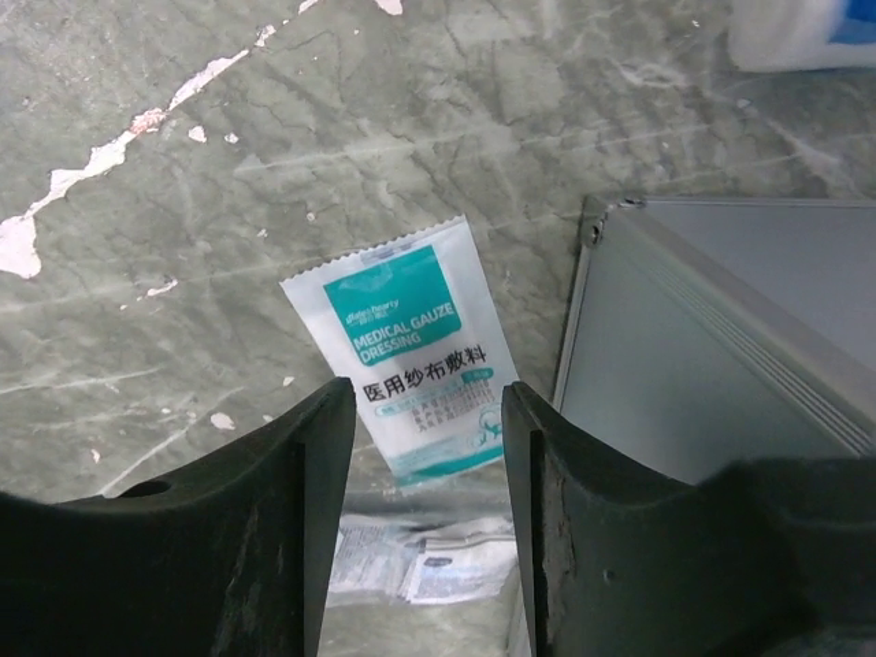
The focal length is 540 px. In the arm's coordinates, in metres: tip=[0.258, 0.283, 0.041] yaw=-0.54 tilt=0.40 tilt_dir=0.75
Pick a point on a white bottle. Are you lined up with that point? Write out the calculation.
White bottle: at (776, 34)
Going straight down, the gripper lands at: (427, 327)
Gap right in the picture ≈ 0.081 m
Gap up in the picture ≈ 0.086 m
Picture right, in the arm's axes = (cos(yaw), sin(yaw)) = (cos(-0.54), sin(-0.54)) = (0.858, -0.514)
Picture up, in the arm's axes = (-sin(yaw), cos(yaw)) = (0.514, 0.858)
Move = gap right · picture right + gap up · picture up = 0.081 · (0.858, -0.514) + 0.086 · (0.514, 0.858) = (0.114, 0.032) m
Target = tip + move = (0.258, 0.283) + (0.114, 0.032) = (0.372, 0.315) m
Distance to move = √(0.114² + 0.032²) = 0.118 m
Lined up (within 0.02 m)? 0.118 ≥ 0.02, so no
